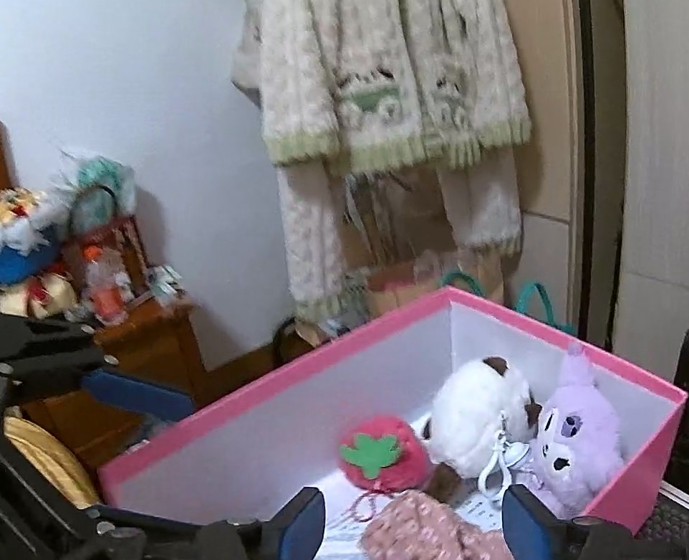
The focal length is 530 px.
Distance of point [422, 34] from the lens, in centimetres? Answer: I'd say 98.3 centimetres.
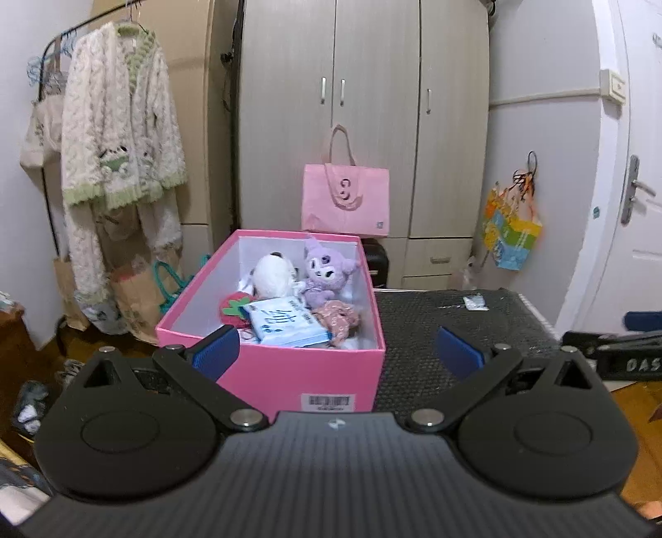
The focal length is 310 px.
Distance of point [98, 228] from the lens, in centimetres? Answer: I'd say 115.9 centimetres.
